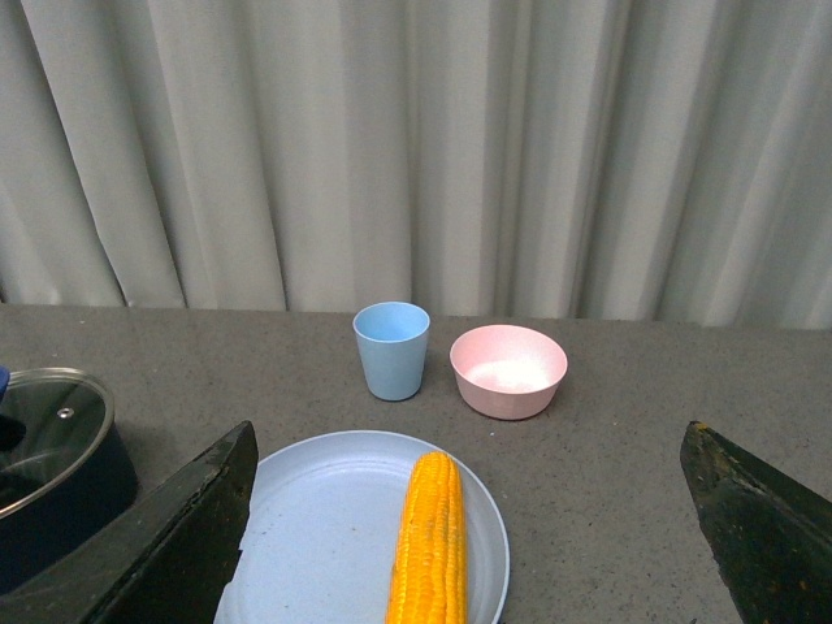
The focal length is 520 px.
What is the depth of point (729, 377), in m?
0.582
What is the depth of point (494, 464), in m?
0.472
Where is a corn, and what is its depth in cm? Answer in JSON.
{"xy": [429, 594], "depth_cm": 31.1}
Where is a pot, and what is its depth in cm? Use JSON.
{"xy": [68, 475], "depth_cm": 35.7}
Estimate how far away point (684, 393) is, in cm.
55.6
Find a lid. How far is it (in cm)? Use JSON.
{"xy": [56, 410], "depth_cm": 44.4}
